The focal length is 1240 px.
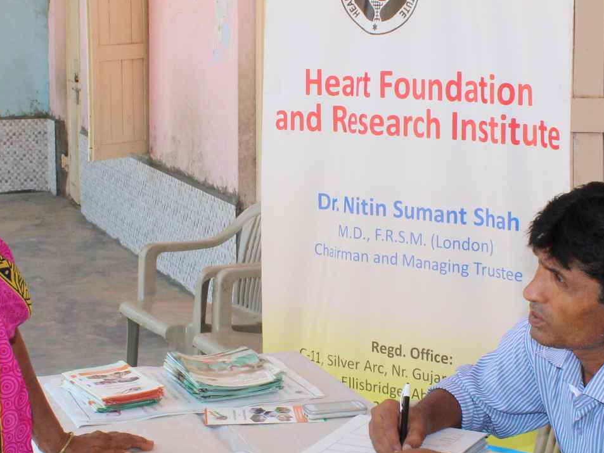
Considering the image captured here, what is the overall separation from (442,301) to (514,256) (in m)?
0.27

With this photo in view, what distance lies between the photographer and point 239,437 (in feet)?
7.77

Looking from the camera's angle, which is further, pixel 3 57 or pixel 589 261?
pixel 3 57

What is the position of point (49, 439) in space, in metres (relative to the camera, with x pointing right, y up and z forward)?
(-0.44, -0.37, 2.18)

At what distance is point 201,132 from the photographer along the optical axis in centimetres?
744

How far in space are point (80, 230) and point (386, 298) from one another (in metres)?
6.88

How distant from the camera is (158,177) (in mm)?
8268

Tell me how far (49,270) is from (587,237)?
666 cm

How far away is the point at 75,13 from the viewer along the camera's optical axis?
1100 cm

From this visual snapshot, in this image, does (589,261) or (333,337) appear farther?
(333,337)

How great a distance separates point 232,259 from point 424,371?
3415mm

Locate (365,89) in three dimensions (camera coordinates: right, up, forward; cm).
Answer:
(17, 37, 336)

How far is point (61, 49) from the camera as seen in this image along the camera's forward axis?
1161 cm

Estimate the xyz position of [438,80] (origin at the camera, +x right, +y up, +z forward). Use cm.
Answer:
(36, 38, 321)

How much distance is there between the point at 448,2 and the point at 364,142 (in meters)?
0.46

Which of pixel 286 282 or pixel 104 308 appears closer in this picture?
pixel 286 282

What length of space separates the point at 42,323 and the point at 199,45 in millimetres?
1861

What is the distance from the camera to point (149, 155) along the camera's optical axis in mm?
8787

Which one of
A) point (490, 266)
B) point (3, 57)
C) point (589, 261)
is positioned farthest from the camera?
point (3, 57)

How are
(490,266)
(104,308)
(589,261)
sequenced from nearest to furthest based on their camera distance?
1. (589,261)
2. (490,266)
3. (104,308)

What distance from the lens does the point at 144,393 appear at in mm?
2521

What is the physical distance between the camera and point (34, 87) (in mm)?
12079

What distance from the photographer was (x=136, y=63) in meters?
8.57
